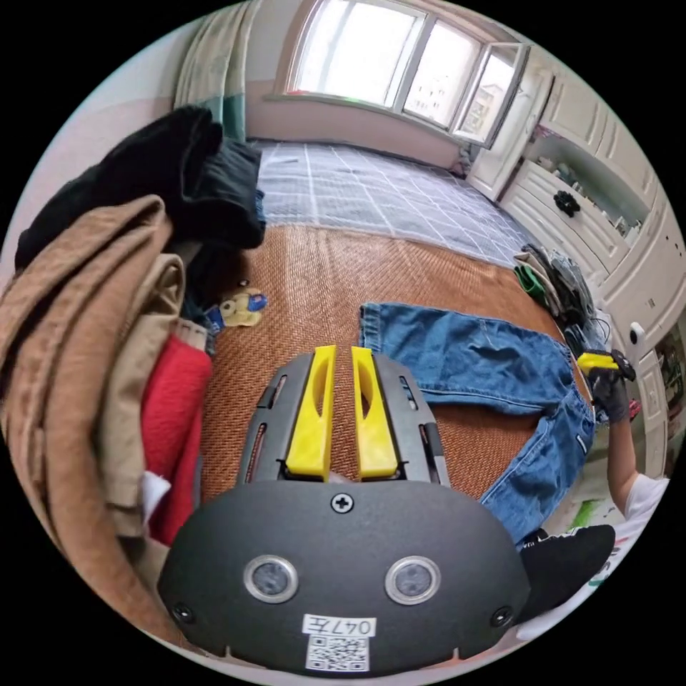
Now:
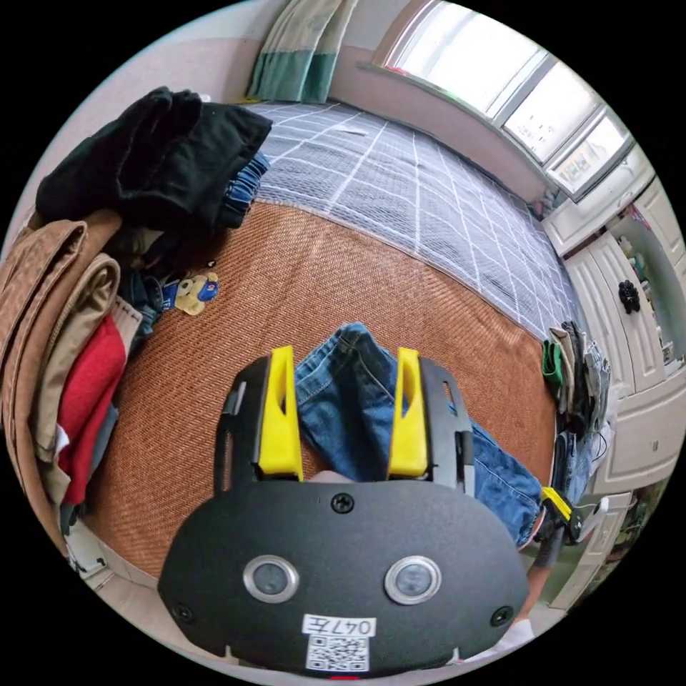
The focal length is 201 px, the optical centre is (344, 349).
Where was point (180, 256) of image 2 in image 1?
[210, 283]
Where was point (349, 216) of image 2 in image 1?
[334, 222]
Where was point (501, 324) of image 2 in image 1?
[477, 266]
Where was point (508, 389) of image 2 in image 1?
[507, 309]
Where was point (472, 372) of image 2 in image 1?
[478, 304]
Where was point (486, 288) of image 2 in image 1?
[453, 244]
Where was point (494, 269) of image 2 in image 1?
[450, 229]
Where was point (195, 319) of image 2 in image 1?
[257, 327]
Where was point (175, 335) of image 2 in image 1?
[242, 348]
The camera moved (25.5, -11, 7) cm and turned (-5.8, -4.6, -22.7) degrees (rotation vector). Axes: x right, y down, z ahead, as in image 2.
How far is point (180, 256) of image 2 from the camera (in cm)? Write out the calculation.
In image 1: (210, 283)
Lens distortion: too large to triangulate
Depth by eye: about 46.5 cm
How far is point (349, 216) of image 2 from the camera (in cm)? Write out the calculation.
In image 1: (334, 222)
Lens distortion: too large to triangulate
Depth by eye: about 73.1 cm
